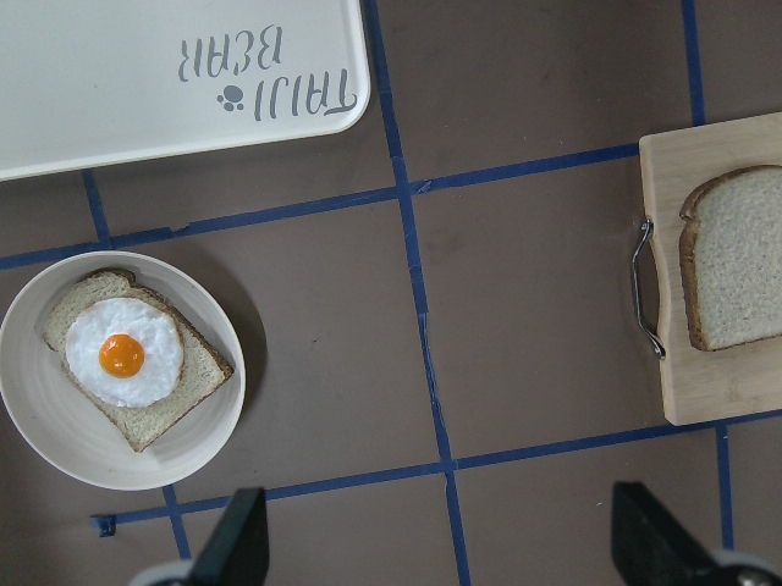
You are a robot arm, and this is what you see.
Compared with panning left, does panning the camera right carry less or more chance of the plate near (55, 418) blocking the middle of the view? Less.
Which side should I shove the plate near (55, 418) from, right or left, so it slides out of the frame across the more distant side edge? Left.
